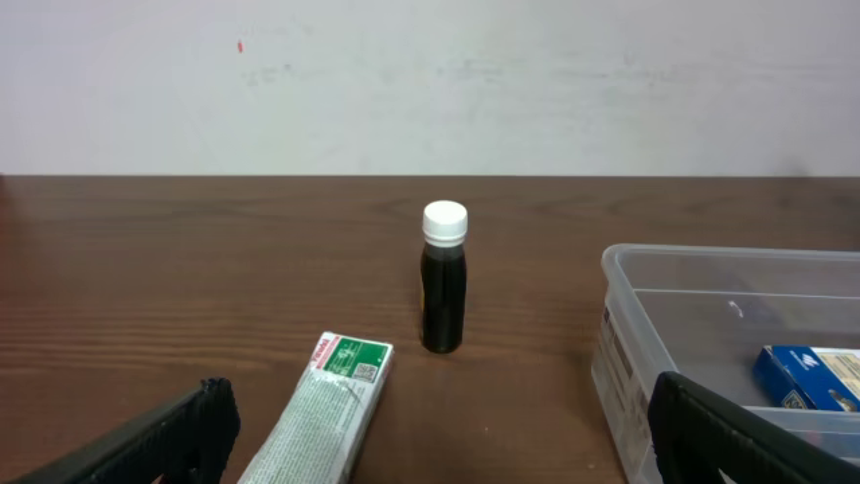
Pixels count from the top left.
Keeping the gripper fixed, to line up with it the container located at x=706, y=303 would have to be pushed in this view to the left.
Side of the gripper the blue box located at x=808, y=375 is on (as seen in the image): right
